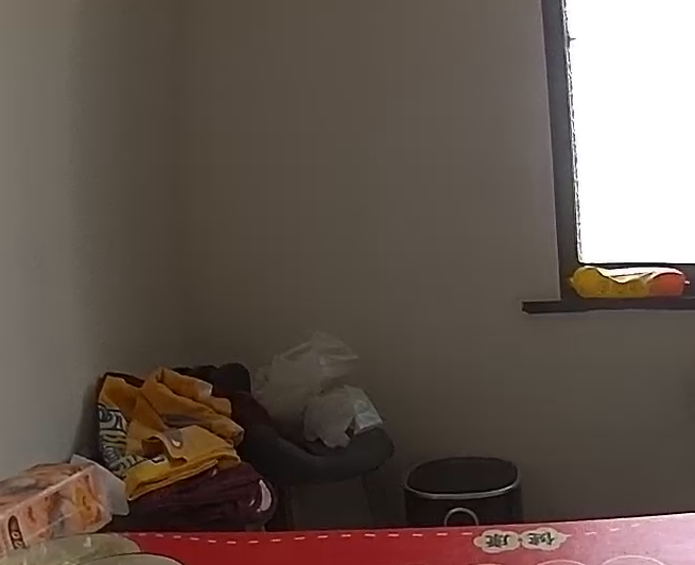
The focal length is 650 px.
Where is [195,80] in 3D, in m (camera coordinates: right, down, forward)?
(-0.380, -0.503, 1.524)

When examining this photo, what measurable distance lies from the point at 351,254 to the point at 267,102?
41.8 cm

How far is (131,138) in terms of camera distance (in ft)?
4.311

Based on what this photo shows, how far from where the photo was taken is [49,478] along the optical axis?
2.530 ft

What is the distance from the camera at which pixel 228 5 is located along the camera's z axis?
1.512 metres

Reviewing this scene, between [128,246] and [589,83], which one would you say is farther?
[589,83]

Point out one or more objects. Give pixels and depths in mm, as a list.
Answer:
- tissue pack [22,515]: 681 mm

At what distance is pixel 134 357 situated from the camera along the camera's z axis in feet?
4.111

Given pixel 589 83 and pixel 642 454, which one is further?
pixel 589 83

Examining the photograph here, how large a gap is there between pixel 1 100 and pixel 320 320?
0.840 metres

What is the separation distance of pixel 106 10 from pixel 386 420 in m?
1.088

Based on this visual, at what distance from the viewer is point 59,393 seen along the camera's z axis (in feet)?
3.286

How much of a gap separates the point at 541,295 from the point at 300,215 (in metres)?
0.561

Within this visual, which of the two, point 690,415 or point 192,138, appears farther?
point 192,138

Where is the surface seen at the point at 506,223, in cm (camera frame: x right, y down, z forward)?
(33.7, -13.4, 139.0)

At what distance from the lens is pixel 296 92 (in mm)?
1481

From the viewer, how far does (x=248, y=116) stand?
150.0cm

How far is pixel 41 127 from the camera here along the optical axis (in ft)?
3.320
